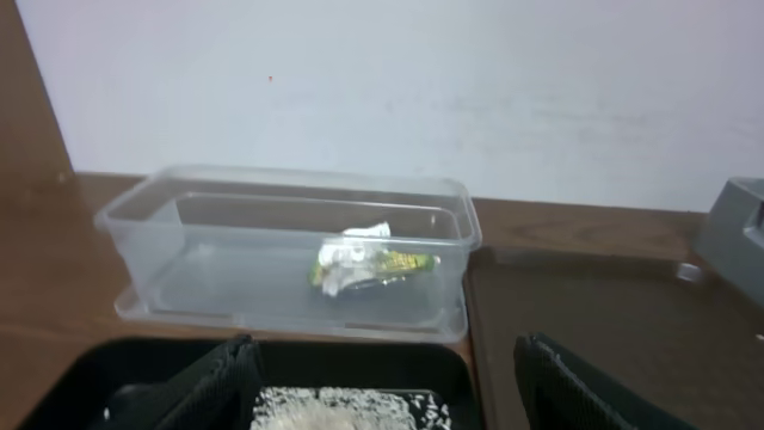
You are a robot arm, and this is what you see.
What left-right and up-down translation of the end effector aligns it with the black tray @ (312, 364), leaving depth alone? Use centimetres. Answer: 5.5 centimeters left; 16.0 centimeters down
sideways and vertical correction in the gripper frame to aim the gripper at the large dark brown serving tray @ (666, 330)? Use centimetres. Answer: 27.1 centimeters right; 18.9 centimeters down
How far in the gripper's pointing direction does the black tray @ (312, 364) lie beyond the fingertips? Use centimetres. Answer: About 14.4 centimeters
